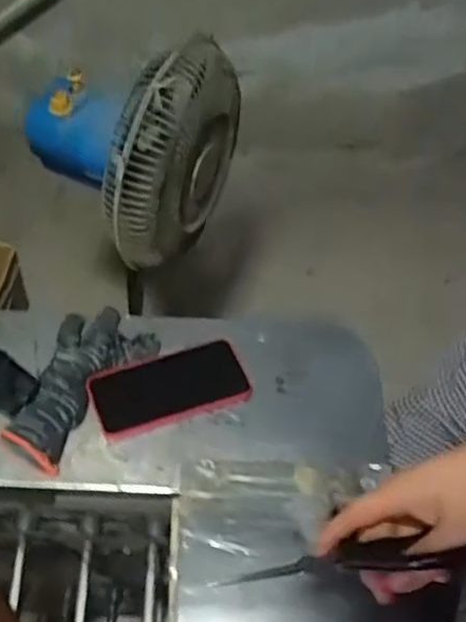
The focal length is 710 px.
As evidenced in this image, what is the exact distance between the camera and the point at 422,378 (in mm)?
2359

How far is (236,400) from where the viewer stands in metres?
0.732

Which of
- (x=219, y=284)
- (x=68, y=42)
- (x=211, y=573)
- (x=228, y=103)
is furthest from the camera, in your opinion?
(x=219, y=284)

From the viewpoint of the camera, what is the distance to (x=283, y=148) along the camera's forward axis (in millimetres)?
1732

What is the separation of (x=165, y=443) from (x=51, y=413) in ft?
0.381

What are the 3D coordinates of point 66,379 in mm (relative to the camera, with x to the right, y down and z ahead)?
(-165, 67, 684)

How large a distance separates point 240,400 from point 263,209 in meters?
1.242

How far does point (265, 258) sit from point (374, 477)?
1.427 m

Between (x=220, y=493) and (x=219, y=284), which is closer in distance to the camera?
(x=220, y=493)

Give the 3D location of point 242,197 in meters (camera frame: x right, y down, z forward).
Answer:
(0.022, -0.290, 1.874)

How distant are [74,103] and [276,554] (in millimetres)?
552

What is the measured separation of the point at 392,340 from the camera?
2.282 m

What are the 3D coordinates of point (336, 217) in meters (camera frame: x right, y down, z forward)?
(0.277, -0.249, 1.985)

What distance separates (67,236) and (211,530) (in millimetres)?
1308

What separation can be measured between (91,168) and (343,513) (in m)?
0.524

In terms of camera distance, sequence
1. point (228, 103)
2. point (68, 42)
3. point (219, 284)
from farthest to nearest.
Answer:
point (219, 284) → point (68, 42) → point (228, 103)

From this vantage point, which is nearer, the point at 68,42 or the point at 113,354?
the point at 113,354

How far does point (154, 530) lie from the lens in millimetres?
686

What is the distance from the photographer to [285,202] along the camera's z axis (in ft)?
6.308

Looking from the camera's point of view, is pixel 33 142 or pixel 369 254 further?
pixel 369 254

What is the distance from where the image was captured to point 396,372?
2353 mm

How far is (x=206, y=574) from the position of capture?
610 mm

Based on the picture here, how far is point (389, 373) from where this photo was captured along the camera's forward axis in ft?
7.692
